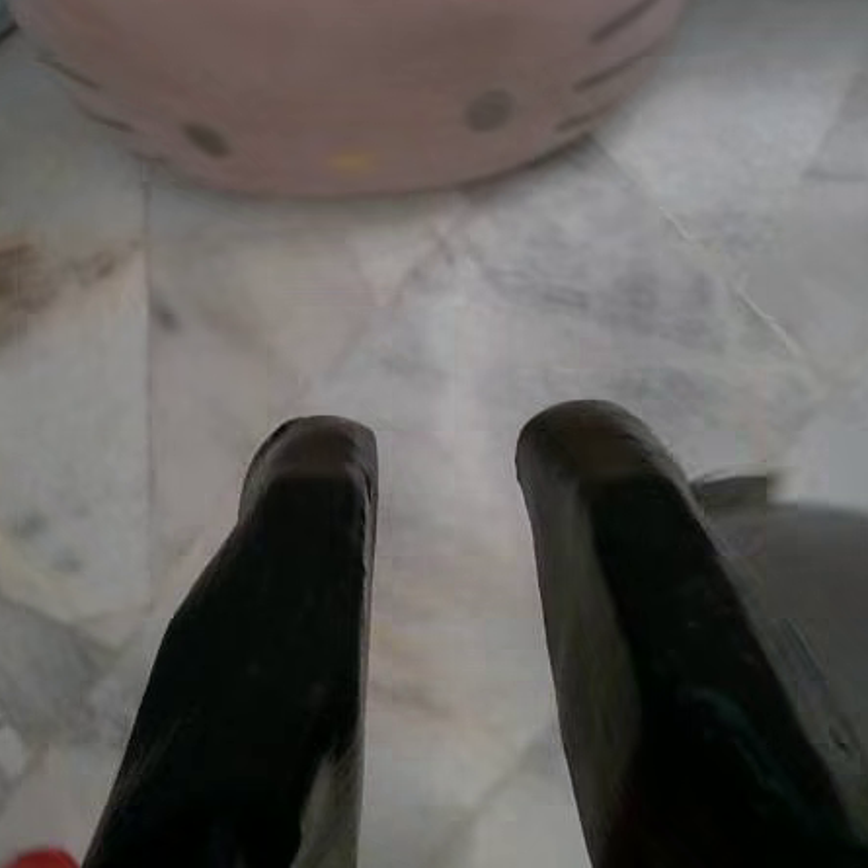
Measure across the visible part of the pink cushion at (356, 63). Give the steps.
Real size ≈ 39.3 cm
Edge pixels: (47, 63), (650, 63)
Size in pixels = 650 − 47 = 603 px
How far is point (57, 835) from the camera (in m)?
0.679
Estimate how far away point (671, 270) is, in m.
0.608
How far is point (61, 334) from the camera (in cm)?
68.9
